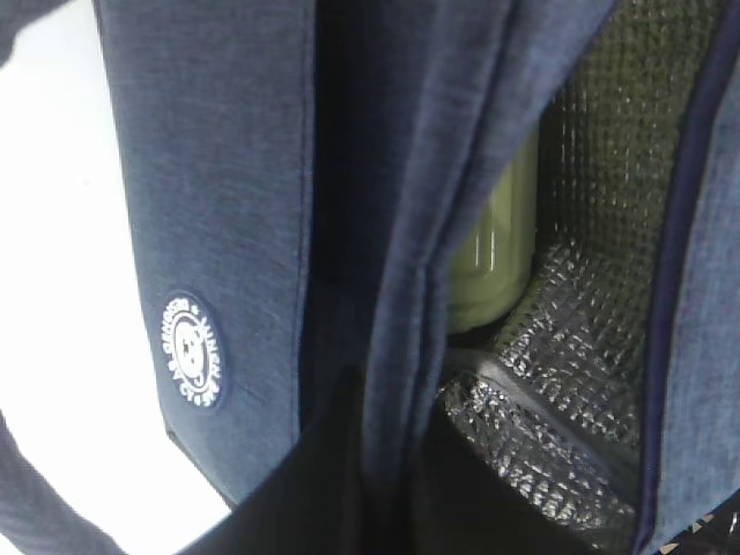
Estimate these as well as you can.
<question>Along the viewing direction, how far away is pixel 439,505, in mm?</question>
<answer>71 mm</answer>
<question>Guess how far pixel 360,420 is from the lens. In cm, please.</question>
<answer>9 cm</answer>
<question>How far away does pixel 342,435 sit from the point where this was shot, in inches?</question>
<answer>3 in</answer>
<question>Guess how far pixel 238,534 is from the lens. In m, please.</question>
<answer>0.06 m</answer>
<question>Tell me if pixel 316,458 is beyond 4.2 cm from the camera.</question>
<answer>yes</answer>
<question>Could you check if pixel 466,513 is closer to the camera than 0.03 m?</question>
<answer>no</answer>
